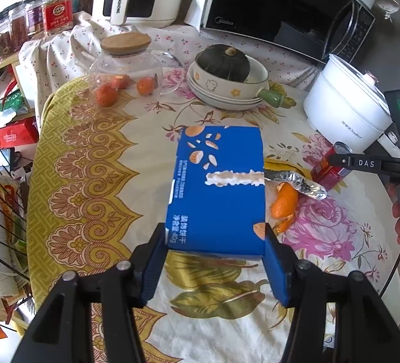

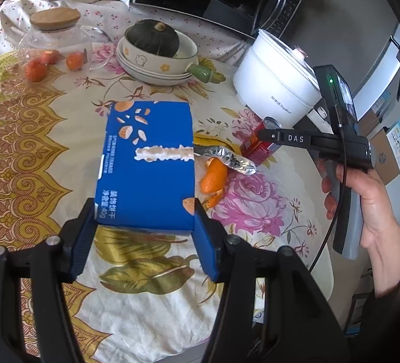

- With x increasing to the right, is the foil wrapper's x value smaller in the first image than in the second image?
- No
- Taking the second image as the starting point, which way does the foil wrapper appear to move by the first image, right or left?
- Right
